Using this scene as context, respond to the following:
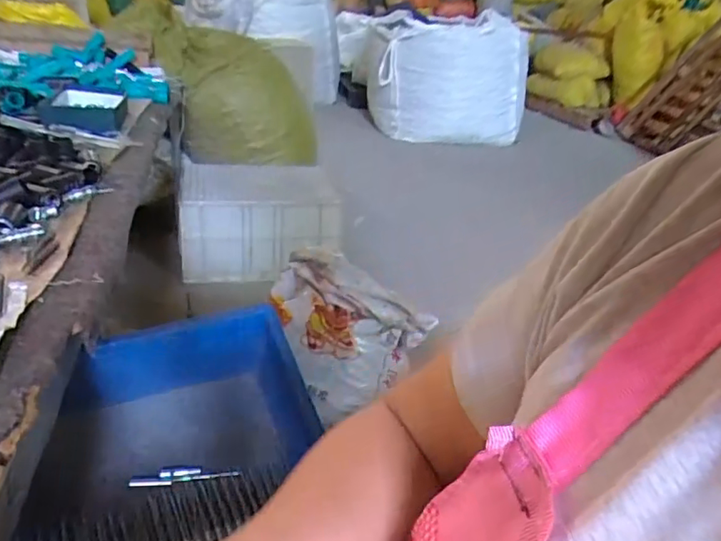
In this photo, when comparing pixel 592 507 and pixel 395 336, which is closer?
pixel 592 507

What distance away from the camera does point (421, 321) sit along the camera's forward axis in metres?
1.15

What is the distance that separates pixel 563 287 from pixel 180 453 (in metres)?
0.64

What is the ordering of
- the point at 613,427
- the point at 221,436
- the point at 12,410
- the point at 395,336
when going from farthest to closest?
the point at 395,336
the point at 221,436
the point at 12,410
the point at 613,427

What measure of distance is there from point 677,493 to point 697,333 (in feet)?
0.19

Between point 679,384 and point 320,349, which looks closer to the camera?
point 679,384

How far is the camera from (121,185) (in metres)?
0.96

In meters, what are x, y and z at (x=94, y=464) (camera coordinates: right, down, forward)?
(-0.336, 0.245, 0.704)

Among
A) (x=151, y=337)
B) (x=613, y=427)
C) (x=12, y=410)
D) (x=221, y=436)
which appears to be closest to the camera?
(x=613, y=427)

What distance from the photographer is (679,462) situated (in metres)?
0.19

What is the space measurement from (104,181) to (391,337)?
614 mm

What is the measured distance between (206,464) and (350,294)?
470 millimetres

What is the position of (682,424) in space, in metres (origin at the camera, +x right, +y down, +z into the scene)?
(0.111, 0.053, 0.193)

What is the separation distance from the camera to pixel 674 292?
0.22 metres

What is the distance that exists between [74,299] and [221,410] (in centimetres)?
25.3

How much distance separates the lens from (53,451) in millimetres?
686

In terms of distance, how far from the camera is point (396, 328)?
116.4cm

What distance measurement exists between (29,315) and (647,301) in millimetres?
585

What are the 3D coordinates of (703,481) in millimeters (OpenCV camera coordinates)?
(111, 68, 180)

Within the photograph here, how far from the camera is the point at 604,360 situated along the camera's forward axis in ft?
0.74

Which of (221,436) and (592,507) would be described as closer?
(592,507)

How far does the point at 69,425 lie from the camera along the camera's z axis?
27.65 inches

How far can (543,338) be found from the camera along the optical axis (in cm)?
26.4
